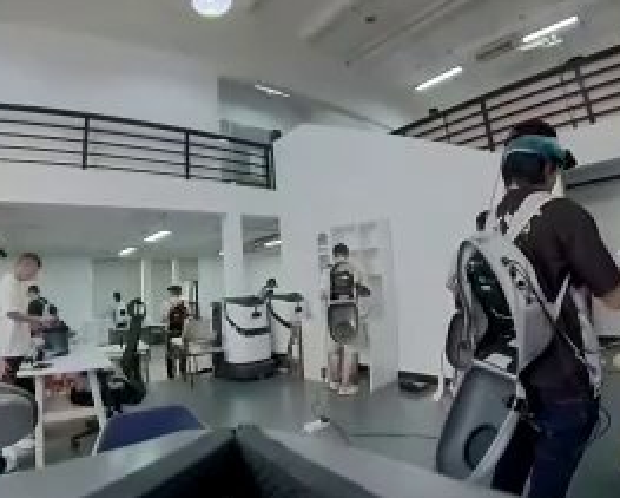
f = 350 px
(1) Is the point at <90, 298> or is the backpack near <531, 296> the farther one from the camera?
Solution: The point at <90, 298> lies farther out.
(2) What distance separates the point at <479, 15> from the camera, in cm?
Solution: Around 601.9 centimetres.
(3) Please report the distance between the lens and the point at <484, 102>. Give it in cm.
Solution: 490.0 centimetres or so.
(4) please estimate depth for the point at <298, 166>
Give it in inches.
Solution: It's 206.5 inches away.
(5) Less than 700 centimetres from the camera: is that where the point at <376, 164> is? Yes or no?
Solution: Yes
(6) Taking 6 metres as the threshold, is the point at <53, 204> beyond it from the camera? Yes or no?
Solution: No
